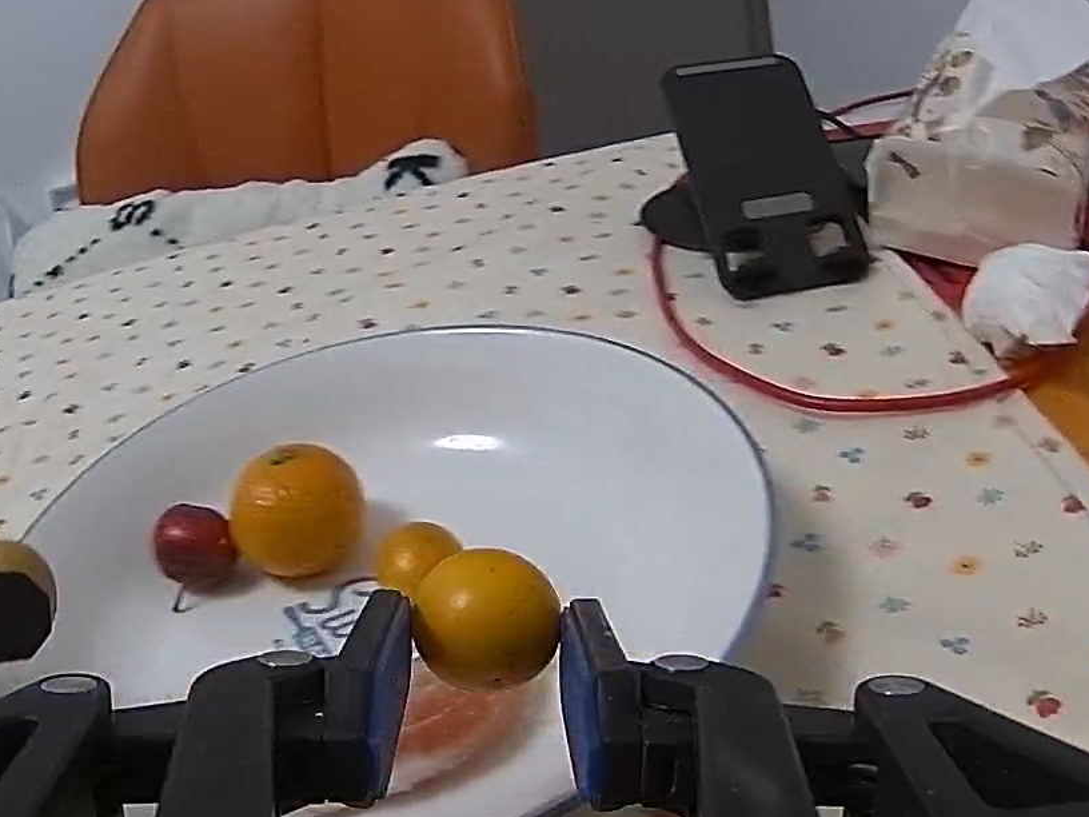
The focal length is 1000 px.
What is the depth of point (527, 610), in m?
0.129
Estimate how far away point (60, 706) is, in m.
0.083
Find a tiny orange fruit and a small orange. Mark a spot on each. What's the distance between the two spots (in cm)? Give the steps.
Tiny orange fruit: at (481, 608), depth ≈ 12.9 cm
Small orange: at (296, 511), depth ≈ 27.0 cm
Offset across the image ≈ 5.3 cm
Depth offset = 27.0 - 12.9 = 14.1 cm
Total distance = √(offset across the image² + depth offset²) = √(5.3² + 14.1²) = 15.1 cm
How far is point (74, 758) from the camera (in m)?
0.076
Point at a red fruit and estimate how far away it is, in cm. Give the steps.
Pixel: (192, 542)
Opposite edges: (178, 505), (208, 589)
Size in the image = √((208 - 178)² + (589 - 505)²) = 89 px
Physical size ≈ 2.6 cm
Distance from the camera = focal length · physical size / size in the image = 1000 · 2.6 / 89 = 29.2 cm
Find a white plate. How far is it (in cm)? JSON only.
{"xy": [570, 451], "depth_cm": 29.3}
